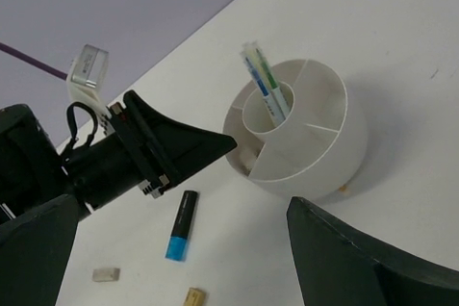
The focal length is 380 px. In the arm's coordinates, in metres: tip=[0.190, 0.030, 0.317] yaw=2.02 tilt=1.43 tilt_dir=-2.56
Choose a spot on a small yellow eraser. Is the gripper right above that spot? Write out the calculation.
Small yellow eraser: at (193, 301)
Going straight down, the gripper lands at: (401, 300)
Offset right in the picture ≈ -0.241 m
Offset up in the picture ≈ 0.018 m
Picture right, in the arm's axes = (cos(yaw), sin(yaw)) = (cos(2.02), sin(2.02)) = (-0.434, 0.901)
Picture up, in the arm's axes = (-sin(yaw), cos(yaw)) = (-0.901, -0.434)
Move = offset right × picture right + offset up × picture up = -0.241 × (-0.434, 0.901) + 0.018 × (-0.901, -0.434) = (0.088, -0.225) m
Target = tip + move = (0.190, 0.030) + (0.088, -0.225) = (0.278, -0.195) m
Distance to move = √(0.088² + (-0.225)²) = 0.242 m
Lined up (within 0.02 m)? 0.242 ≥ 0.02, so no
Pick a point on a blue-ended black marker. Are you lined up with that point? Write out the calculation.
Blue-ended black marker: at (182, 226)
Going straight down, the gripper lands at: (401, 300)
Offset right in the picture ≈ -0.262 m
Offset up in the picture ≈ 0.123 m
Picture right, in the arm's axes = (cos(yaw), sin(yaw)) = (cos(2.02), sin(2.02)) = (-0.434, 0.901)
Picture up, in the arm's axes = (-sin(yaw), cos(yaw)) = (-0.901, -0.434)
Move = offset right × picture right + offset up × picture up = -0.262 × (-0.434, 0.901) + 0.123 × (-0.901, -0.434) = (0.003, -0.289) m
Target = tip + move = (0.190, 0.030) + (0.003, -0.289) = (0.193, -0.259) m
Distance to move = √(0.003² + (-0.289)²) = 0.289 m
Lined up (within 0.02 m)? 0.289 ≥ 0.02, so no
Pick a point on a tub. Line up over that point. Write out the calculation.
Tub: at (297, 137)
Going straight down, the gripper lands at: (401, 300)
Offset right in the picture ≈ -0.039 m
Offset up in the picture ≈ 0.152 m
Picture right, in the arm's axes = (cos(yaw), sin(yaw)) = (cos(2.02), sin(2.02)) = (-0.434, 0.901)
Picture up, in the arm's axes = (-sin(yaw), cos(yaw)) = (-0.901, -0.434)
Move = offset right × picture right + offset up × picture up = -0.039 × (-0.434, 0.901) + 0.152 × (-0.901, -0.434) = (-0.120, -0.101) m
Target = tip + move = (0.190, 0.030) + (-0.120, -0.101) = (0.070, -0.071) m
Distance to move = √((-0.120)² + (-0.101)²) = 0.157 m
Lined up before the move (within 0.02 m)? 0.157 ≥ 0.02, so no
